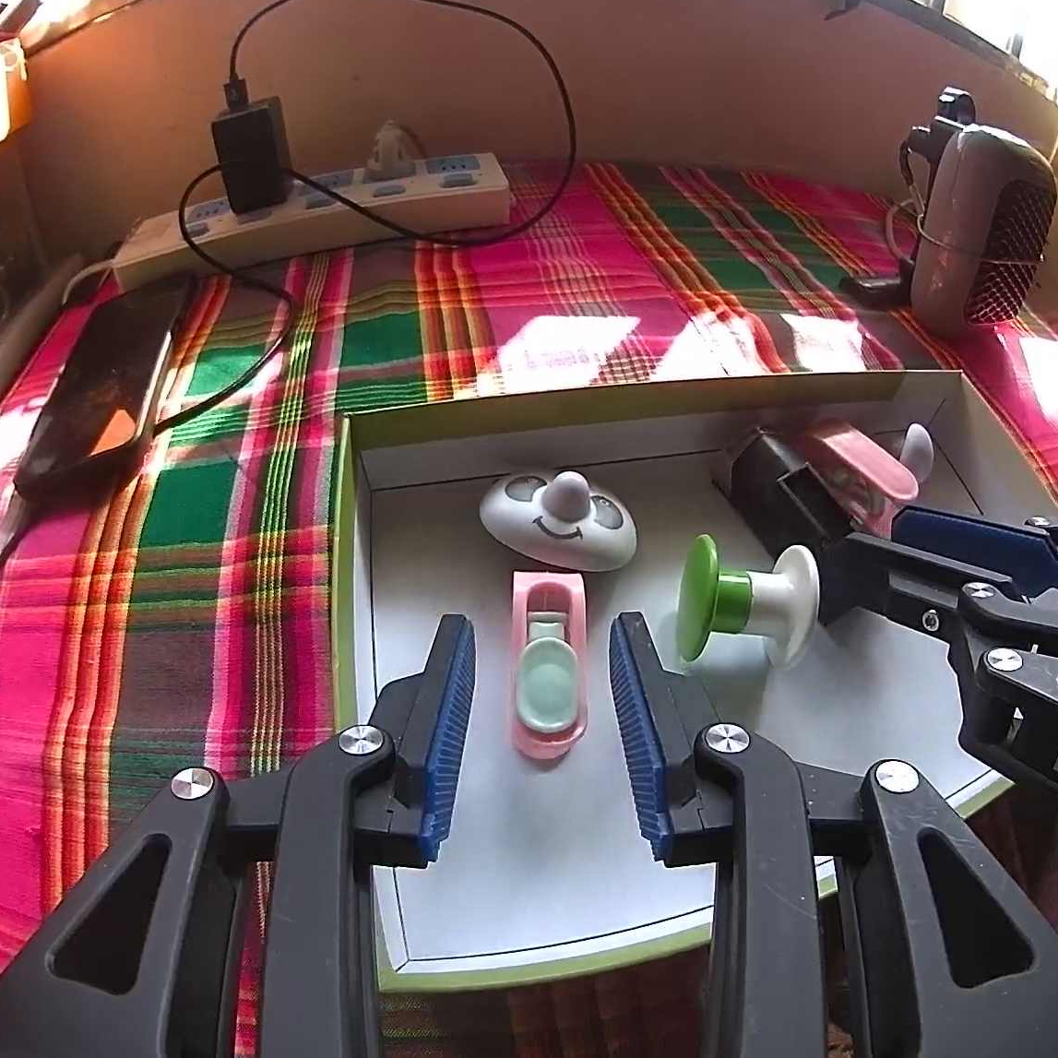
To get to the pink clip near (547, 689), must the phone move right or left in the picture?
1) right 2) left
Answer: 1
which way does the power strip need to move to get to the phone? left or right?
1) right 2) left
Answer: 2
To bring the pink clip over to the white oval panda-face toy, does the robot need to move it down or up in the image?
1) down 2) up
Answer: 2
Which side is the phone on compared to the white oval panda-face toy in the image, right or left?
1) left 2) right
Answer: 1
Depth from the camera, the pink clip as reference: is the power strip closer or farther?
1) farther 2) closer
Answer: 1
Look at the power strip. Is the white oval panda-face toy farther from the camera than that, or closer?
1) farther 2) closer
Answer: 2
